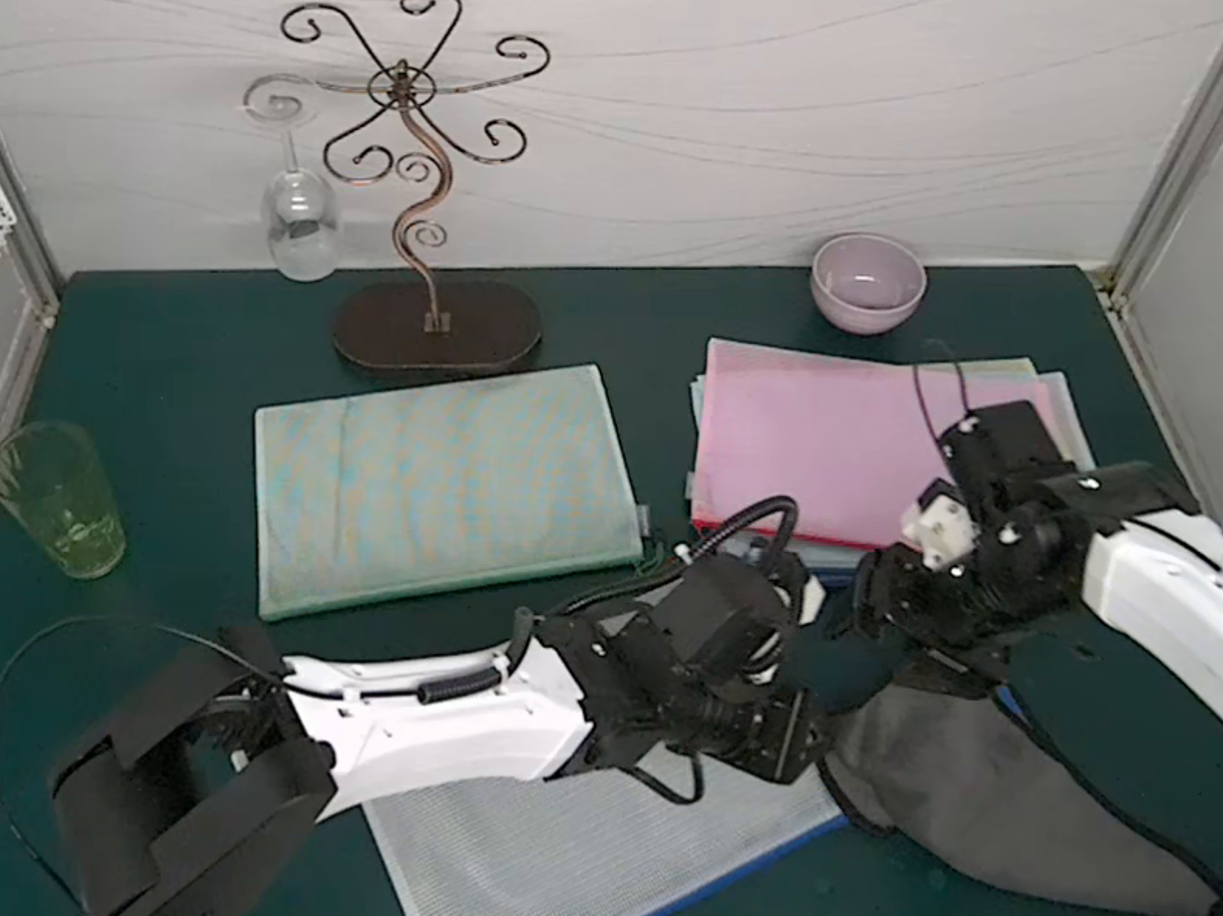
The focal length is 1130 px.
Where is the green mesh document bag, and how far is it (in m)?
(481, 485), 1.035 m
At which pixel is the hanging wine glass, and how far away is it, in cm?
(301, 208), 98.0 cm
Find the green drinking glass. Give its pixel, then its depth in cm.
(50, 476), 96.3 cm
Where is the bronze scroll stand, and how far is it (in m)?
(423, 324), 1.177 m
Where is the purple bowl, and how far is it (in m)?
(862, 282), 1.197 m
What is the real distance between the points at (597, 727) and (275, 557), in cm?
49.2
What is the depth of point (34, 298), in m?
1.244
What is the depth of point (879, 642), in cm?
77.3
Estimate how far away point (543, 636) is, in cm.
63.6
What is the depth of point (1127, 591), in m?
0.585
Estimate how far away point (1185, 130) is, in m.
1.118
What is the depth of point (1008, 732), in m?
0.907
